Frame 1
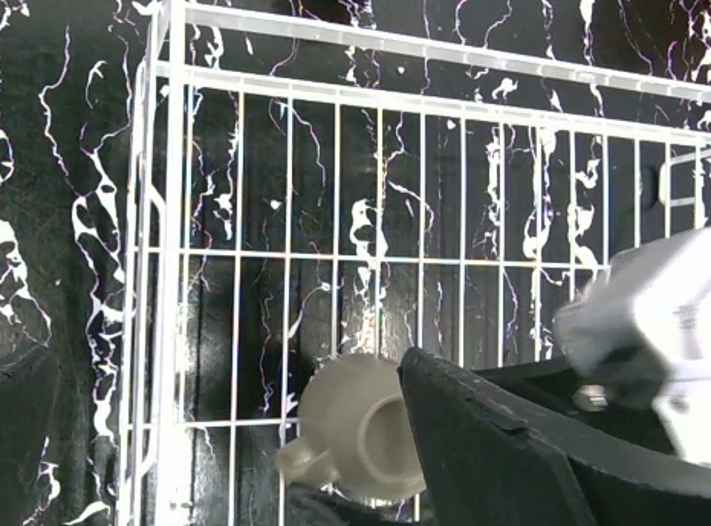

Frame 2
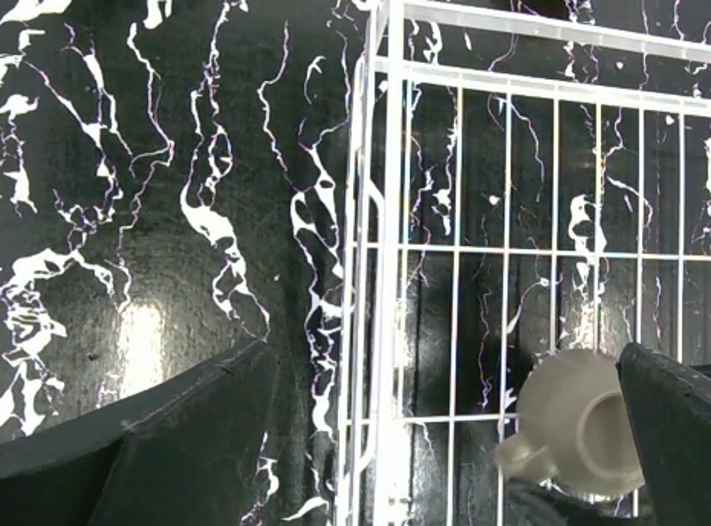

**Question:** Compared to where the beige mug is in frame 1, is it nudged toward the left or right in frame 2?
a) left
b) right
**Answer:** b)

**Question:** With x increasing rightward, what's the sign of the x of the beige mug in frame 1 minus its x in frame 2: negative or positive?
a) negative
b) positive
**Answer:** a)

